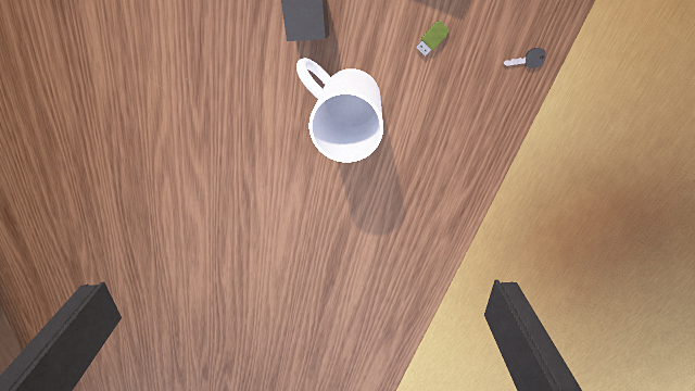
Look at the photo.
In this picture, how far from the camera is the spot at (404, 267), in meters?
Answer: about 0.535 m
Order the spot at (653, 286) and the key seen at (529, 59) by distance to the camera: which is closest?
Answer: the key seen at (529, 59)
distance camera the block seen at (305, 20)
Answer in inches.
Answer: about 13.0 in
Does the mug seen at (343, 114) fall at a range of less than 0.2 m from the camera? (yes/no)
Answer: no
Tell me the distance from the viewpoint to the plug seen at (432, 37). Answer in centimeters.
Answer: about 36.1 cm
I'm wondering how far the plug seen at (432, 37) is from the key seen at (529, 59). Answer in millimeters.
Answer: about 109 mm
